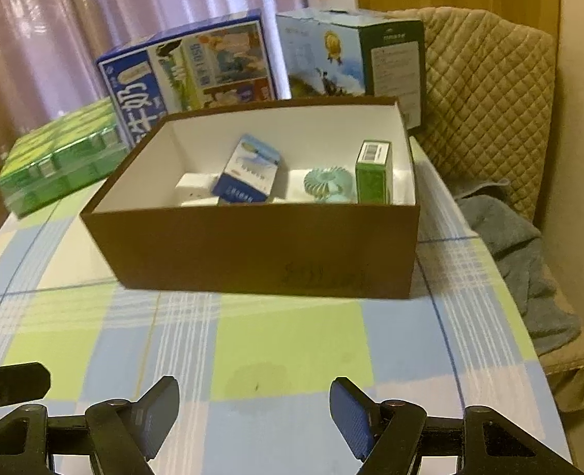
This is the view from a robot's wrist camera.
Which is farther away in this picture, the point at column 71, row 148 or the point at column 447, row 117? the point at column 447, row 117
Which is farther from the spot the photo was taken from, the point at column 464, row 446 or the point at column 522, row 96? the point at column 522, row 96
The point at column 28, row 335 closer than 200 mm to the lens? nope
